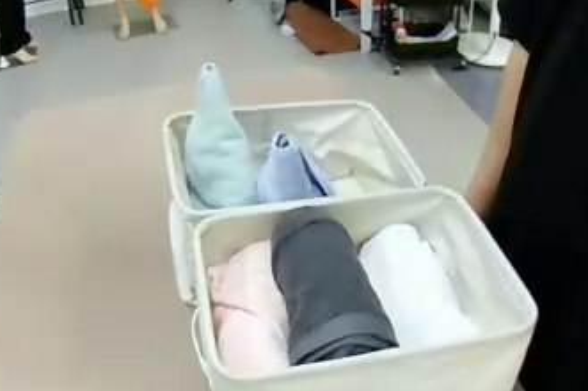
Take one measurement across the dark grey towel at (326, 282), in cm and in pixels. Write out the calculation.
True span ≈ 7.9 cm
Edge pixels: (280, 291), (364, 275)
Span in pixels = √((364 − 280)² + (291 − 275)²) = 86 px
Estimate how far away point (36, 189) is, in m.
0.96
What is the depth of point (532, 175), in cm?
58.3
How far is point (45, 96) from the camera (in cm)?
321.1
